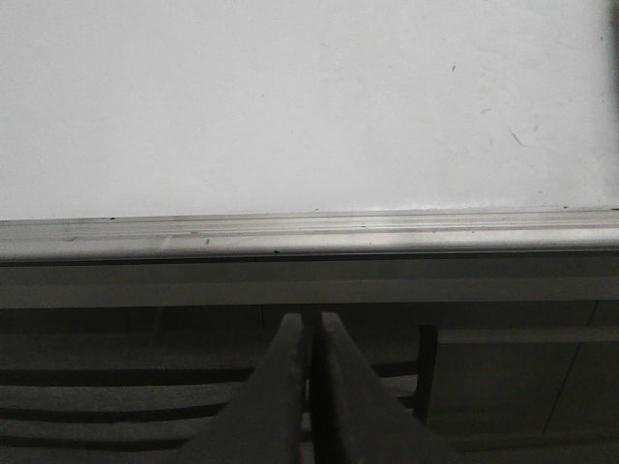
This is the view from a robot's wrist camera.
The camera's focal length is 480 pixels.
Operator: What is the Euclidean distance between the point at (x=506, y=193) and the rail at (x=309, y=235)? Roughly is fine.
Robot: approximately 10 cm
Operator: What is the Euclidean distance between the point at (x=71, y=176) and the point at (x=331, y=350)? Roughly is fine.
Robot: approximately 20 cm
Operator: What is the Euclidean distance between the point at (x=35, y=188) and the point at (x=209, y=370)? Roughly is fine.
Robot: approximately 16 cm
Operator: What is the Euclidean distance between the point at (x=86, y=391) and the point at (x=181, y=29)? Roughly is fine.
Robot: approximately 26 cm
Operator: Depth-wise, the rail at (x=309, y=235) or the point at (x=86, y=391): which comes first?
Robot: the rail at (x=309, y=235)
